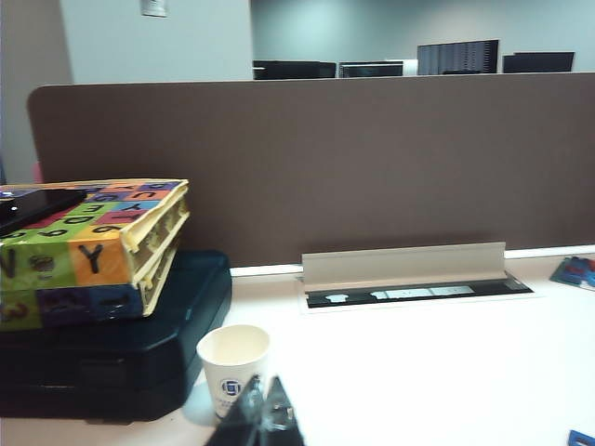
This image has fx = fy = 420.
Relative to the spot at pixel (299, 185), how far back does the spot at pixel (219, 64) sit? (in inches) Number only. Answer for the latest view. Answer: 59.4
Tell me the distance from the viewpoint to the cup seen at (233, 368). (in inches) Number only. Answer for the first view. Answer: 15.6
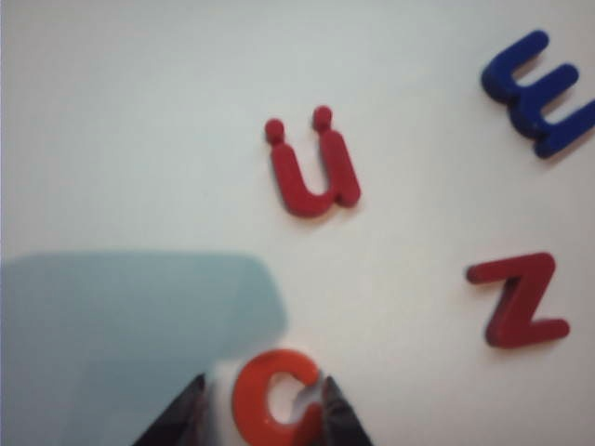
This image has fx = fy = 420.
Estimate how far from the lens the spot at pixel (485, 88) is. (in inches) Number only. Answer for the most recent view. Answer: 4.9
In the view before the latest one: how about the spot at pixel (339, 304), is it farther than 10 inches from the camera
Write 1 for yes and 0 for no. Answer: 1
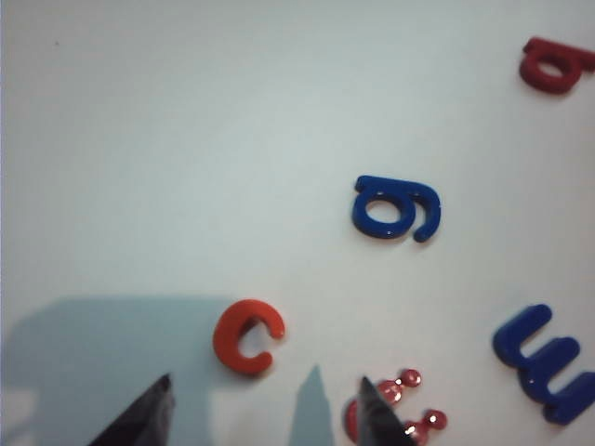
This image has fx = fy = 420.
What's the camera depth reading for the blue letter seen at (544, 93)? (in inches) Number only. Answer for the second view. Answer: 4.8
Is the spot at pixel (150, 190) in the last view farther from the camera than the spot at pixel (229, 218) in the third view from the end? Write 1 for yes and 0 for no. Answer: 0
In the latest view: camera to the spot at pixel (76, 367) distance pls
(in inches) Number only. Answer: 5.4
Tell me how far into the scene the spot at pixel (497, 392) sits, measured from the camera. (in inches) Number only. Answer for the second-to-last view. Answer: 4.4
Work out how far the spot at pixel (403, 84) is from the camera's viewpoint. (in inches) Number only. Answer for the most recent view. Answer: 7.0
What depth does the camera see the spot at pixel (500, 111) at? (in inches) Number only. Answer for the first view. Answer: 28.5
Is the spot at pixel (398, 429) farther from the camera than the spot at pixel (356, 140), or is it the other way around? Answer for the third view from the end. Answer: spot at pixel (356, 140)
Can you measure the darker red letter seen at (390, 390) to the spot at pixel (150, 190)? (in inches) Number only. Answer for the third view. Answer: 4.4
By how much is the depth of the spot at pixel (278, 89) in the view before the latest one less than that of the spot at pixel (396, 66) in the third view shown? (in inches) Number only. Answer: 2.3
